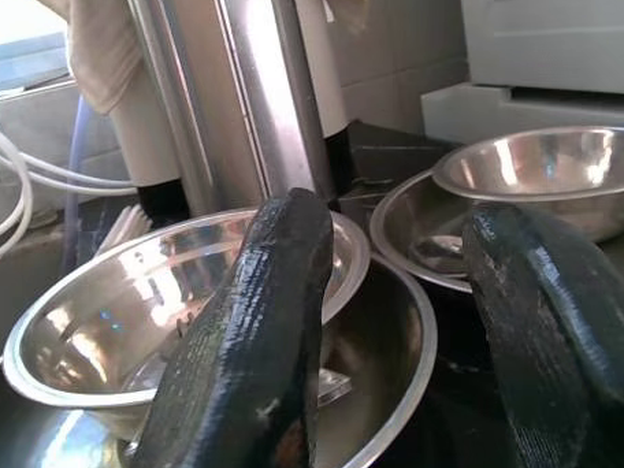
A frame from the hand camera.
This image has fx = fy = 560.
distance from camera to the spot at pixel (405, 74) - 69 cm
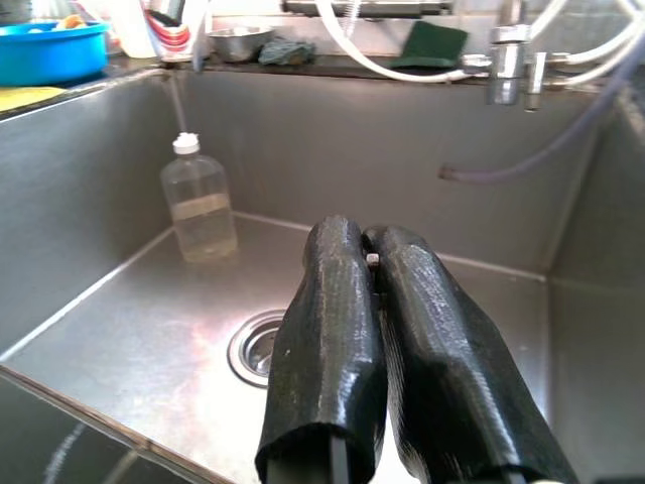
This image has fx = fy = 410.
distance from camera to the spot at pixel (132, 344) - 43 cm
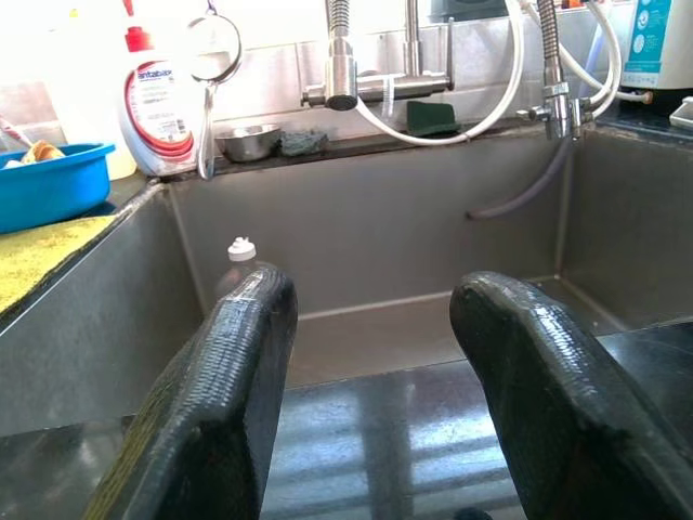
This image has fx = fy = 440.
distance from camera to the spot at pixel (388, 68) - 54 cm
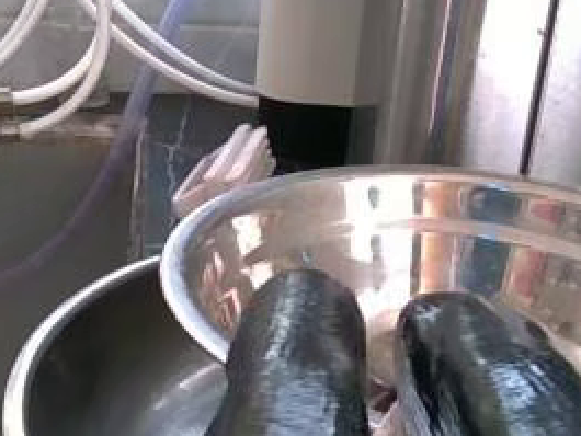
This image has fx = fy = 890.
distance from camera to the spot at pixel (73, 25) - 51 cm
